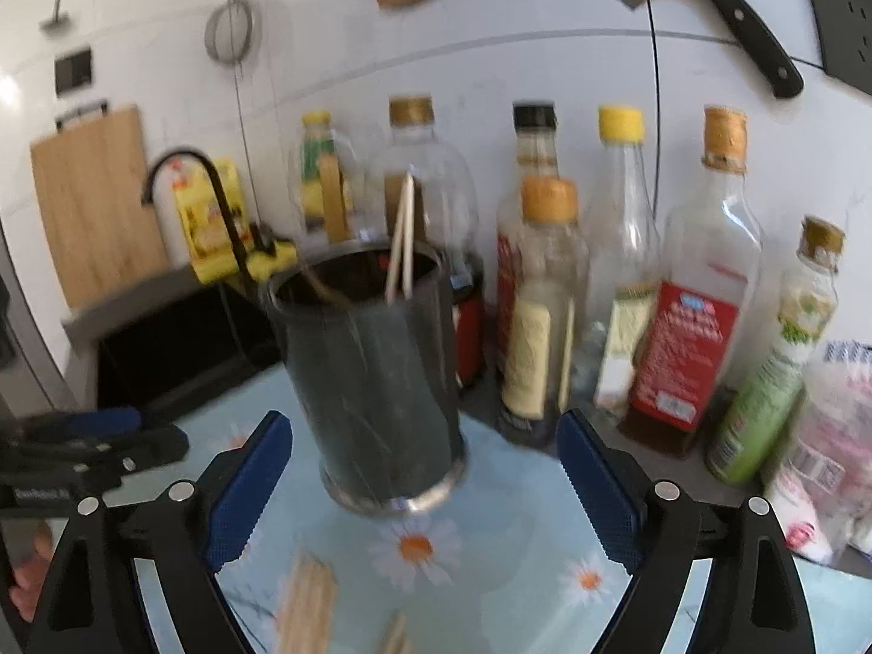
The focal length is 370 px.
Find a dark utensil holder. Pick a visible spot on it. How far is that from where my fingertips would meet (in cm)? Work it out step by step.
Where the fingertips would meet: pixel (422, 417), depth ≈ 12.9 cm
Dark utensil holder: pixel (369, 385), depth ≈ 18.0 cm
Ahead = object depth - fingertip depth = 18.0 - 12.9 = 5.1 cm
Right of the fingertips ≈ -2.6 cm
Down from the fingertips ≈ -0.2 cm
Total distance = √(ahead² + right² + down²) = √(5.1² + (-2.6)² + (-0.2)²) = 5.7 cm
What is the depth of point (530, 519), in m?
0.219
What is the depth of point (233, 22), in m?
0.466
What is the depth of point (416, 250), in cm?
23.3
